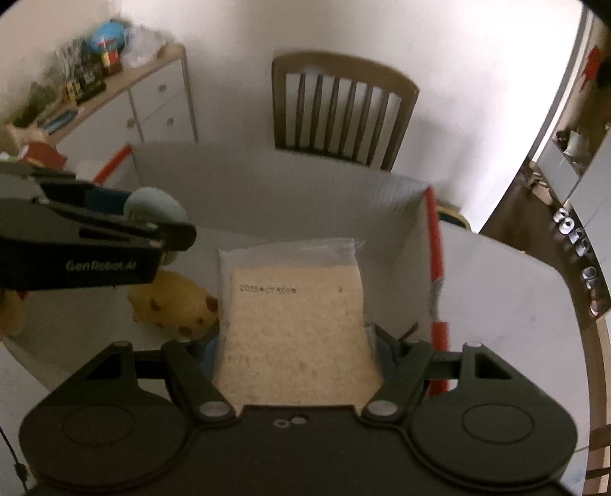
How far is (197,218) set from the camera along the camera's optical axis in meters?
0.29

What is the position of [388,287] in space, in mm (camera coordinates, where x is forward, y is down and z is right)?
(266, 26, 85)

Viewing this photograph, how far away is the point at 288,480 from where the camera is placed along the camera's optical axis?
0.04 m

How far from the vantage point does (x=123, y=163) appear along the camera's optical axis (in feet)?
0.72

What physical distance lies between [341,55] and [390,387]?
0.91 m

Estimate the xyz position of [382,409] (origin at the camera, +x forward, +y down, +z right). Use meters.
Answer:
(0.055, 0.033, 0.018)

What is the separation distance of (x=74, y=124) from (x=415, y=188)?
705 mm

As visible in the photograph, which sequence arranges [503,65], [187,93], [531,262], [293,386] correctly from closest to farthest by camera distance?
[293,386]
[531,262]
[503,65]
[187,93]

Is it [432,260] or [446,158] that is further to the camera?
[446,158]

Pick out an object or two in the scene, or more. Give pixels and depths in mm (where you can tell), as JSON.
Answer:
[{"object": "clear bag", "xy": [294, 323]}, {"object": "lumpy yellow cookie", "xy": [172, 302], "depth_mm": 200}]

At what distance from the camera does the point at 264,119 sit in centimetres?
95.0

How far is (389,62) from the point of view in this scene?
684 millimetres

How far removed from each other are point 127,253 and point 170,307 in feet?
0.36

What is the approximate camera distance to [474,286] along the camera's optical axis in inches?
10.87

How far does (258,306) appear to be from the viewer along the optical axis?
123 millimetres

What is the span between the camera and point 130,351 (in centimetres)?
7.5

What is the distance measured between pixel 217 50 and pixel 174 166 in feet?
2.70

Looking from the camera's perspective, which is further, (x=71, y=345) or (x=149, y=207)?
(x=71, y=345)
